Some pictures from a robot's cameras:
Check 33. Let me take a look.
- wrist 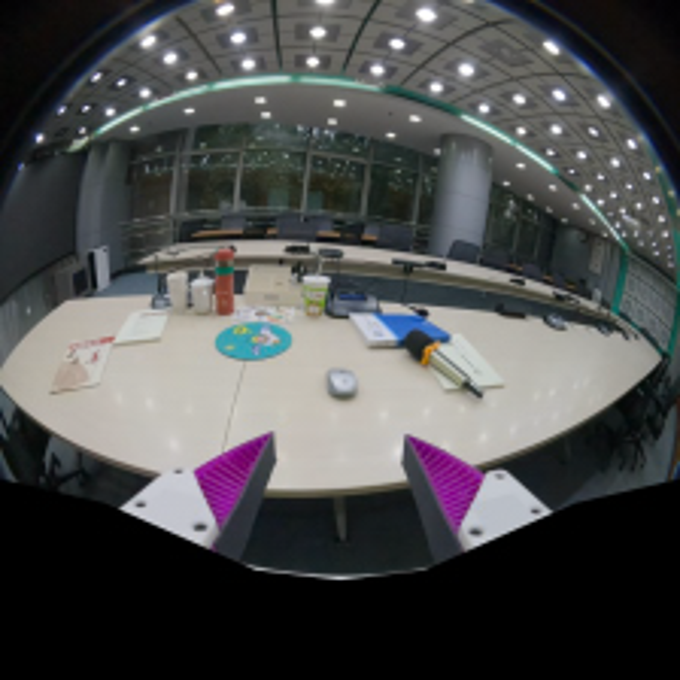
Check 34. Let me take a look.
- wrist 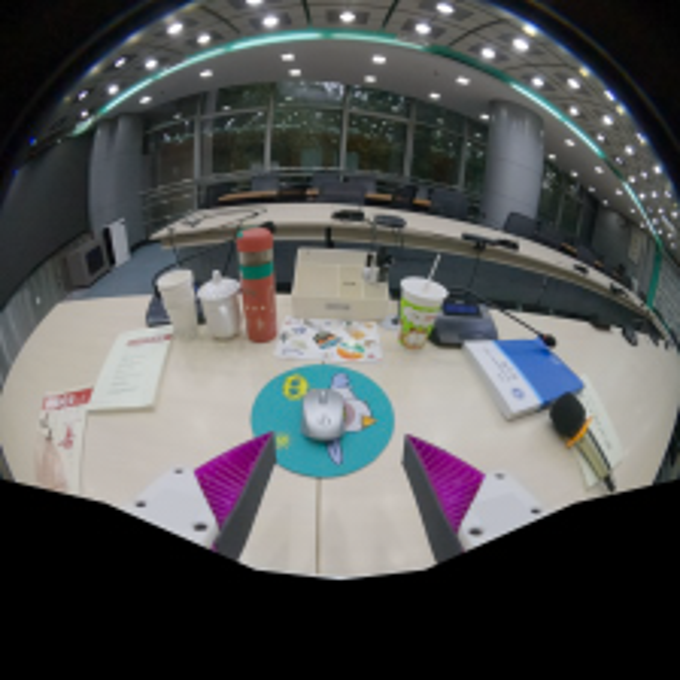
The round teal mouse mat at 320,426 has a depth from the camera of 0.3 metres.
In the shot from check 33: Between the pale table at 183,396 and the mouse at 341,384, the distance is 0.3 metres.
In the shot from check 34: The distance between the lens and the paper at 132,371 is 0.4 metres.
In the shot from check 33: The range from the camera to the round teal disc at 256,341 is 0.7 metres.
